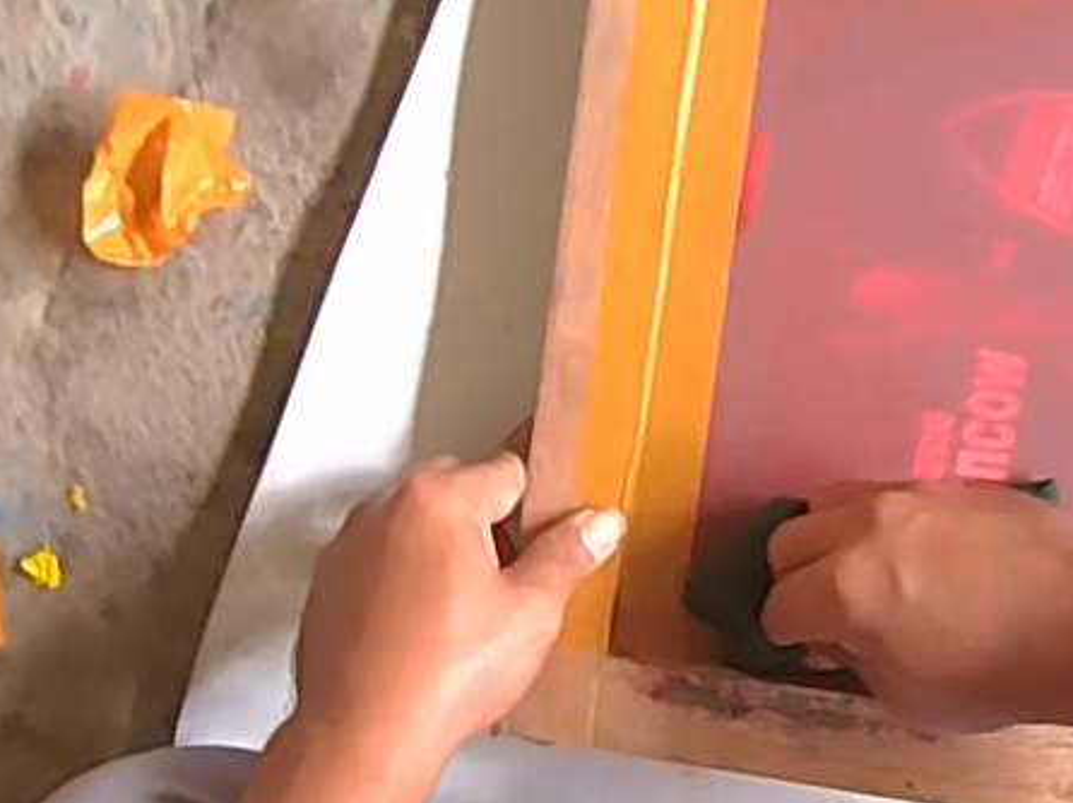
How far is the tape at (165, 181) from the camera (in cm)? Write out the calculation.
Edge pixels: (148, 93), (148, 270)
Real size ≈ 7.2 cm
Apparent size = 270 - 93 = 177 px
Focal length ≈ 1380 px
Depth = focal length × real size / apparent size = 1380 × 7.2 / 177 = 56.1 cm
